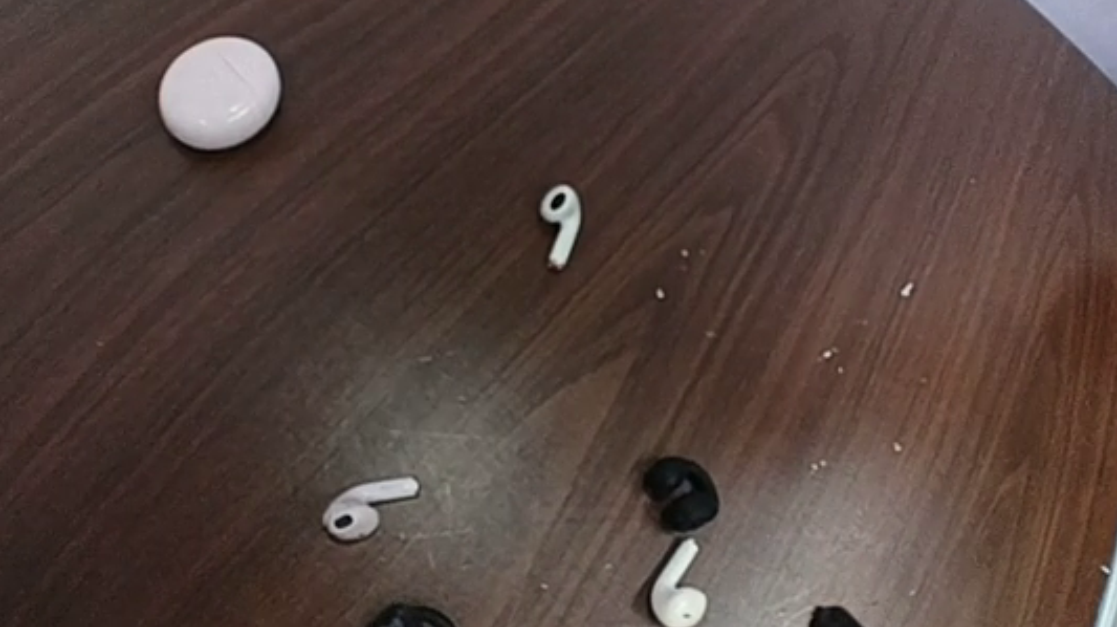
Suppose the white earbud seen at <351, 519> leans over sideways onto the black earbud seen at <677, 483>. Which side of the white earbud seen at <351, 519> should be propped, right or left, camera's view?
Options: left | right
right
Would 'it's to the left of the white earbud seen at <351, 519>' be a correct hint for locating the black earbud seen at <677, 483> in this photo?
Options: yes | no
no
